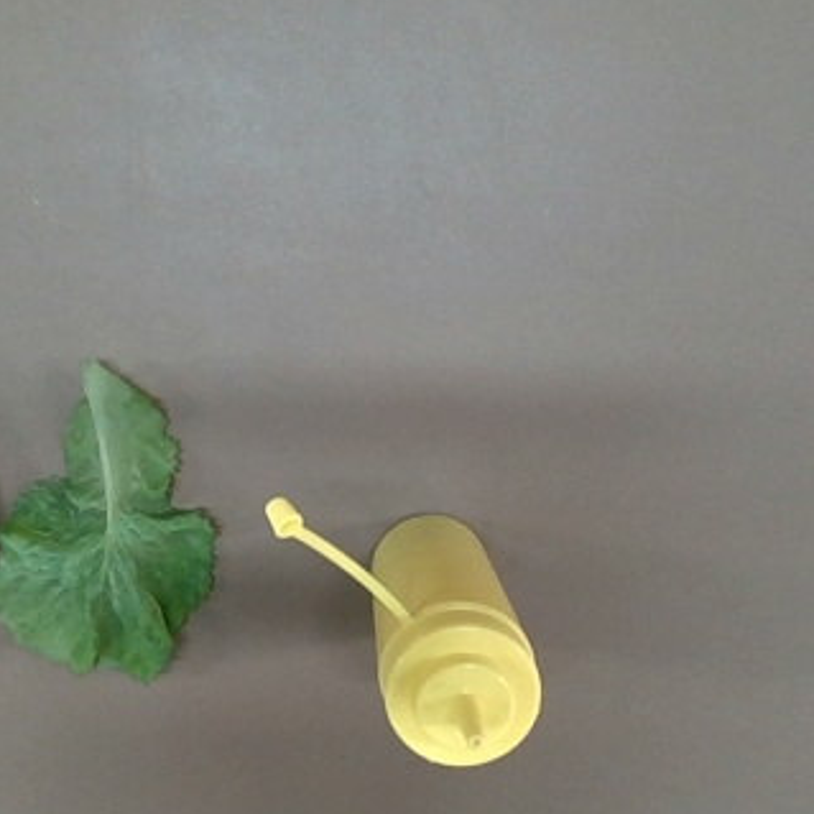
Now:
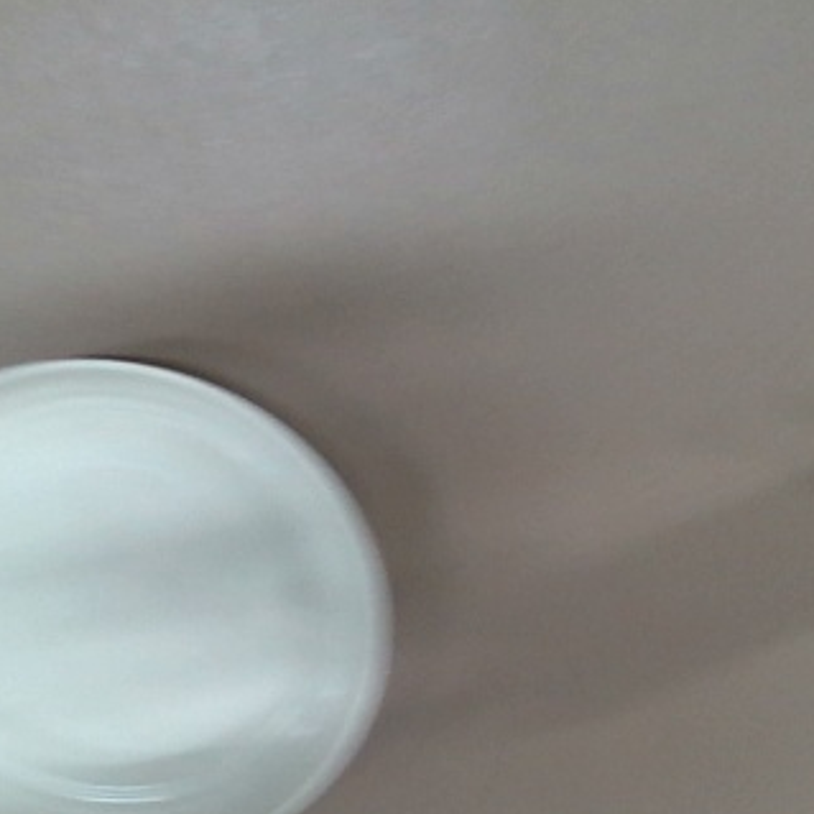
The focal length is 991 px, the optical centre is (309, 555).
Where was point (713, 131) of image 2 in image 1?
[253, 297]
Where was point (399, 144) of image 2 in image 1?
[51, 260]
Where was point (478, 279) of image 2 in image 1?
[92, 356]
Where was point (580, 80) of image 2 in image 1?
[170, 247]
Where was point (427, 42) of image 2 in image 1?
[76, 203]
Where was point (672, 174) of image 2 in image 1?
[224, 318]
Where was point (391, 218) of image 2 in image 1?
[41, 305]
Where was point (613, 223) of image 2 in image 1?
[184, 340]
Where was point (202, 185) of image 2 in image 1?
out of view
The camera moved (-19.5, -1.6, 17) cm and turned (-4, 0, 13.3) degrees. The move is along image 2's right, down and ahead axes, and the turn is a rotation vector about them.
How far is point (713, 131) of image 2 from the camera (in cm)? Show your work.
Same point in image 1: (253, 297)
Lens distortion: small
Corrected for the turn = (253, 297) rotated by (4, 0, -13.3) degrees = (185, 243)
Disparity in x = 185 − 713 = -528 px
Pixels from centre = 185 − 309 = -124 px
Depth = (focal length × move right − pixels from centre × move ahead) ÷ disparity = (991 × (-19.5) − (-124) × 17) ÷ (-528) = (-19324.5 − (-2108)) ÷ (-528) = -17216.5 ÷ (-528) = 32.6 cm
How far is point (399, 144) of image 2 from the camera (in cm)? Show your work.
Same point in image 1: (51, 260)
Lens distortion: small
Corrected for the turn = (51, 260) rotated by (4, 0, -13.3) degrees = (-25, 253)
Disparity in x = -25 − 399 = -424 px
Pixels from centre = -25 − 309 = -334 px
Depth = (focal length × move right − pixels from centre × move ahead) ÷ disparity = (991 × (-19.5) − (-334) × 17) ÷ (-424) = (-19324.5 − (-5678)) ÷ (-424) = -13646.5 ÷ (-424) = 32.2 cm
